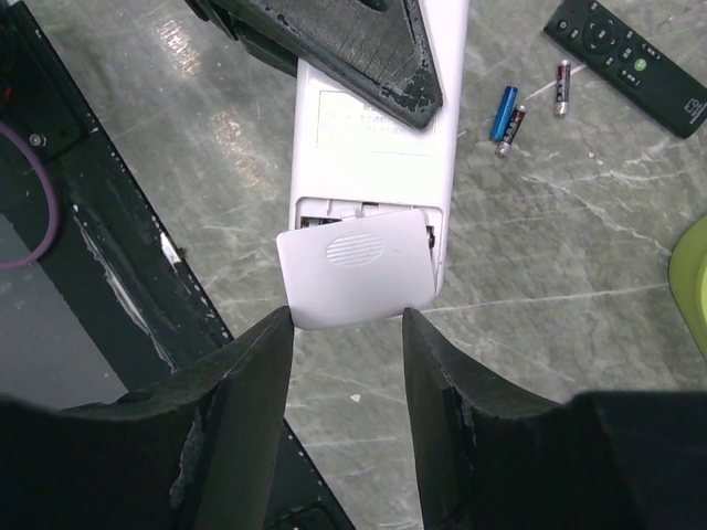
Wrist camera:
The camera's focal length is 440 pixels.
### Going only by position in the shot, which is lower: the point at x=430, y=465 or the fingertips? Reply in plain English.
In the shot, the point at x=430, y=465 appears lower than the fingertips.

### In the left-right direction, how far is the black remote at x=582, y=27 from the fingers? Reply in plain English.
That's 17.8 cm to the right.

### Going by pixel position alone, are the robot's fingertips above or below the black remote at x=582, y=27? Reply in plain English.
In the shot, the robot's fingertips are below the black remote at x=582, y=27.

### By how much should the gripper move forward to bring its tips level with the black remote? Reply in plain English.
The black remote: 28.0 cm.

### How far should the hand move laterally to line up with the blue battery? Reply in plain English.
12.2 cm to the right, more or less.

